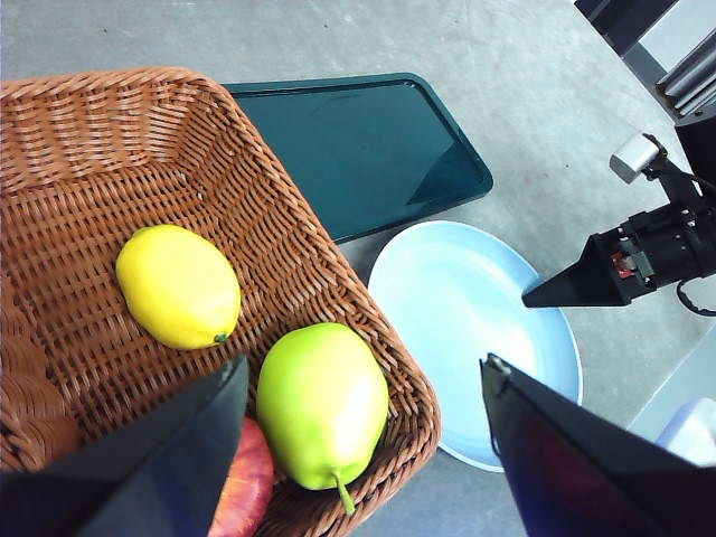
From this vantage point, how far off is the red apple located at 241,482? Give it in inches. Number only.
2.2
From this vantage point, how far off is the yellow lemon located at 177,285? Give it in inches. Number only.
10.6
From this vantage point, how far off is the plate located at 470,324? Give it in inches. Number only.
16.8
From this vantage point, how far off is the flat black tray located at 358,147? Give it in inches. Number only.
18.6
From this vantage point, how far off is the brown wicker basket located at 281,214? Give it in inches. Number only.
13.0
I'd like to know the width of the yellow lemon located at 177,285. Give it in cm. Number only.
7.6
